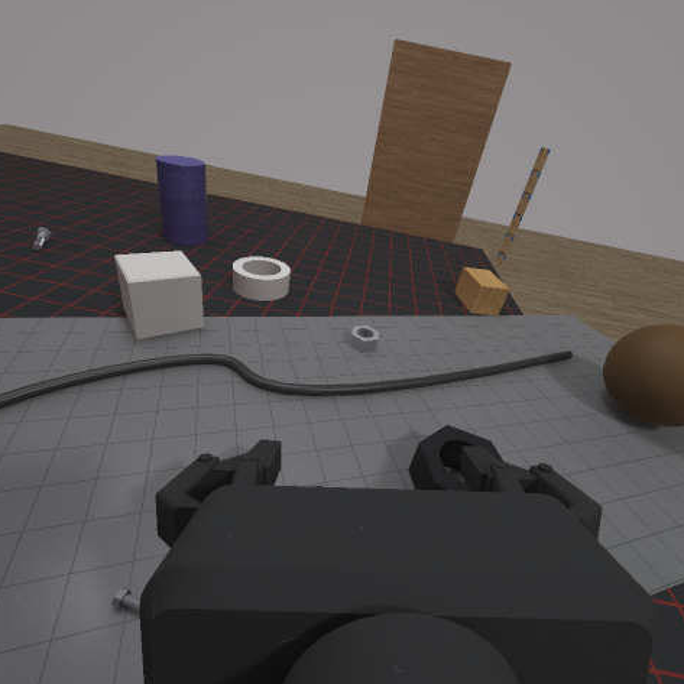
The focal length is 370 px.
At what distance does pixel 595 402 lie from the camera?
258 millimetres

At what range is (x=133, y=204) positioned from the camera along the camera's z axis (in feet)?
1.491

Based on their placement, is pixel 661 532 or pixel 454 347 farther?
pixel 454 347

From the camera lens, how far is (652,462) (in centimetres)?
21.6

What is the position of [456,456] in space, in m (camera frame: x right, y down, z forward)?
(0.058, 0.057, 0.184)

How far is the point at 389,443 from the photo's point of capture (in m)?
0.197

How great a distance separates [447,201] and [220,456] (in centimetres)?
148.6

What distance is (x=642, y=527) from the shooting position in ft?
0.579

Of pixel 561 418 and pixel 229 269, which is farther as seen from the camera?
pixel 229 269

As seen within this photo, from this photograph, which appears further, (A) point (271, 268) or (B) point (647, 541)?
(A) point (271, 268)

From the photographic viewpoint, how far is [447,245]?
52.9cm

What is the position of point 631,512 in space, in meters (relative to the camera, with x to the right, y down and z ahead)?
(0.146, 0.086, 0.183)

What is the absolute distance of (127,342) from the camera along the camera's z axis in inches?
9.22

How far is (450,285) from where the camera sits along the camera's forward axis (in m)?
0.400

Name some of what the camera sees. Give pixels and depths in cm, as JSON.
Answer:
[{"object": "bolt", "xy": [126, 599], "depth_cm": 12.0}, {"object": "block", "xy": [159, 292], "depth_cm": 22.8}, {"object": "nut", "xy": [363, 343], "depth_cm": 26.0}, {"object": "cylinder", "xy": [182, 200], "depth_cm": 34.9}, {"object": "ball", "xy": [670, 375], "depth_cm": 21.1}]

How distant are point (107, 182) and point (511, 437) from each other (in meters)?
0.581

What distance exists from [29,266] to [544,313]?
2.587m

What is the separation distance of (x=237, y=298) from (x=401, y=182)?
1.310 m
